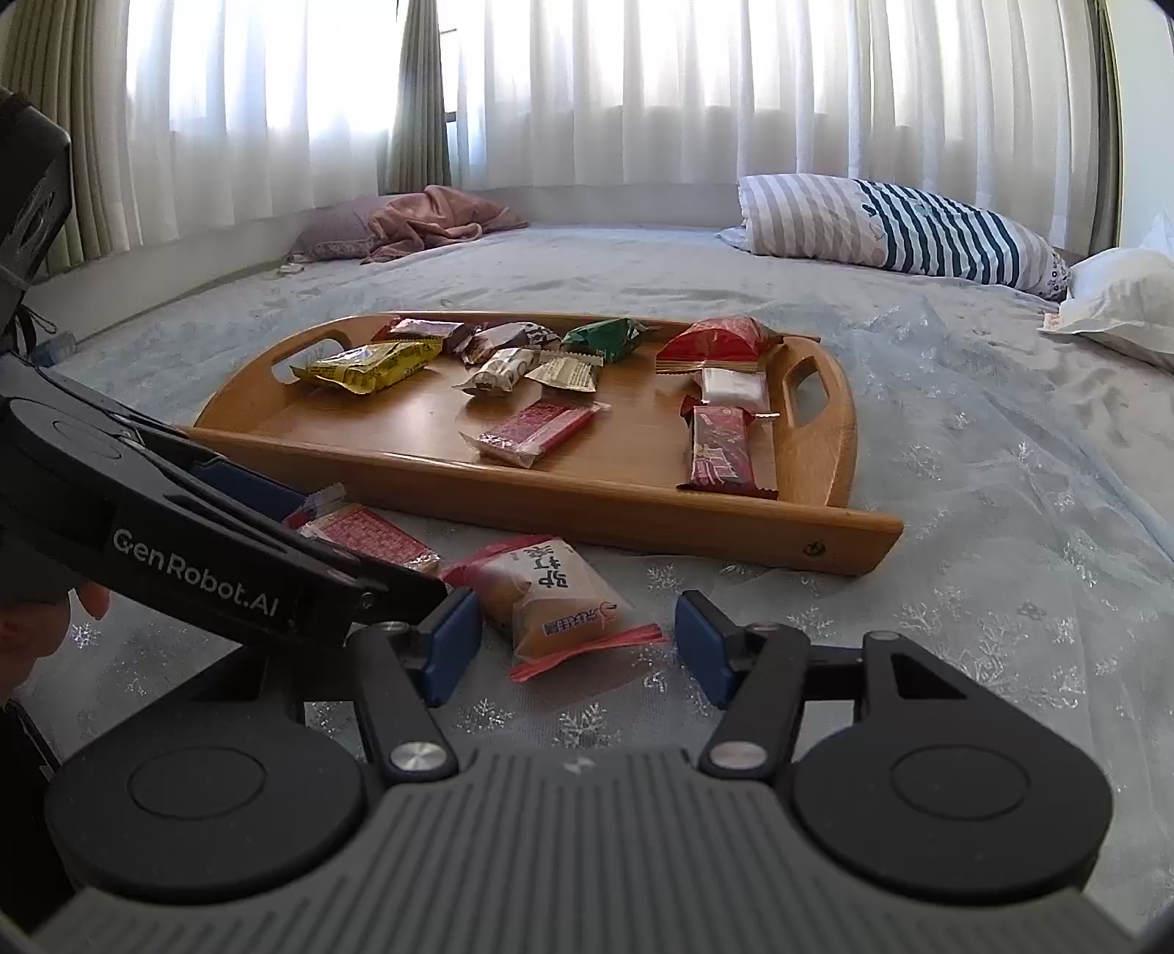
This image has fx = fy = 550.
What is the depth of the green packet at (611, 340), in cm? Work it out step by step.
Actual span ≈ 5.7 cm
Edge pixels: (563, 350), (645, 333)
Span in the image = √((645 − 563)² + (350 − 333)²) = 84 px
Depth = focal length × actual span ÷ span in the image = 550 × 5.7 ÷ 84 = 37.3 cm
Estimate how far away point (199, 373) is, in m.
0.396
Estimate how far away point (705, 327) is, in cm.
32.7
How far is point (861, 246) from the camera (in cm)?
101.6
